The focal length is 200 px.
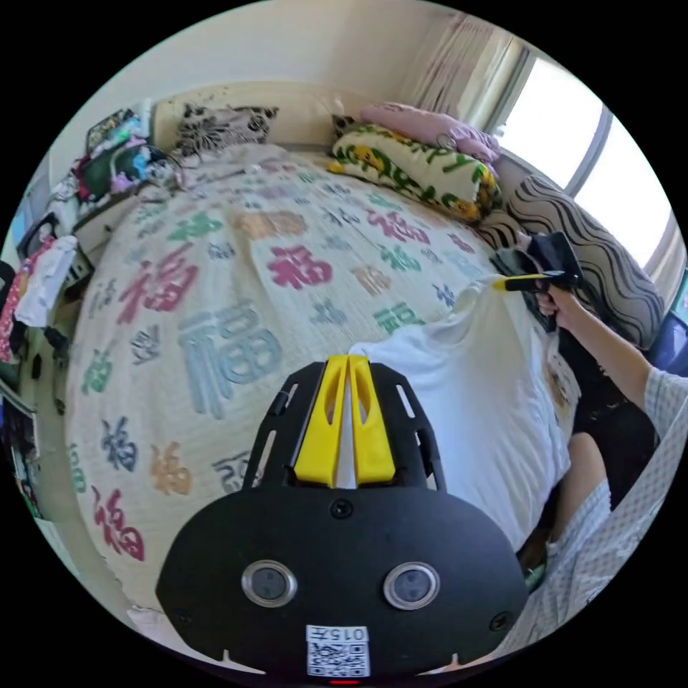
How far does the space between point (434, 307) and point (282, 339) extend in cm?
30.2

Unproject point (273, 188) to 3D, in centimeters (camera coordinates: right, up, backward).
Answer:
(-26.0, 58.1, -55.4)

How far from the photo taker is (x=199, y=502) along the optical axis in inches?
6.23

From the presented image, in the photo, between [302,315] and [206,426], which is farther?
[302,315]

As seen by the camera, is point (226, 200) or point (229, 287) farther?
point (226, 200)

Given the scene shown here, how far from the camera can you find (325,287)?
0.353 meters

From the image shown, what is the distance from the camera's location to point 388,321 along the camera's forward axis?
0.344 m

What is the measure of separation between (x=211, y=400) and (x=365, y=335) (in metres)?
0.244

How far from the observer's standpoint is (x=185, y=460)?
0.177 m

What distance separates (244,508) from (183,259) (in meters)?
0.490

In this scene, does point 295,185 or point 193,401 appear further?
point 295,185

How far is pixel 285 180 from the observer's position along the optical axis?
0.611m

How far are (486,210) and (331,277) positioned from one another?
115.1 centimetres

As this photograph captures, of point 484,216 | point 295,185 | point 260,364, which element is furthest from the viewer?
point 484,216

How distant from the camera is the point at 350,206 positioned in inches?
21.86

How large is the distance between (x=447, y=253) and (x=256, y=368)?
2.058 ft

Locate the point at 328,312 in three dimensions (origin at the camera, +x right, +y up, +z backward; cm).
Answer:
(-2.9, 6.5, -32.8)

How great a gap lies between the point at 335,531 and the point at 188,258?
1.655 feet

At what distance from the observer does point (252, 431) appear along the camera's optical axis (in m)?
0.217

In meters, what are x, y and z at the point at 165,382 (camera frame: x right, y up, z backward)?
(-0.253, -0.043, -0.213)

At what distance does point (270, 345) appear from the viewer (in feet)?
0.903

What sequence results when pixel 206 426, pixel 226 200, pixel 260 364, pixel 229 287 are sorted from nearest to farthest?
pixel 206 426
pixel 260 364
pixel 229 287
pixel 226 200

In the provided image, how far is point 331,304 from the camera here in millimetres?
337
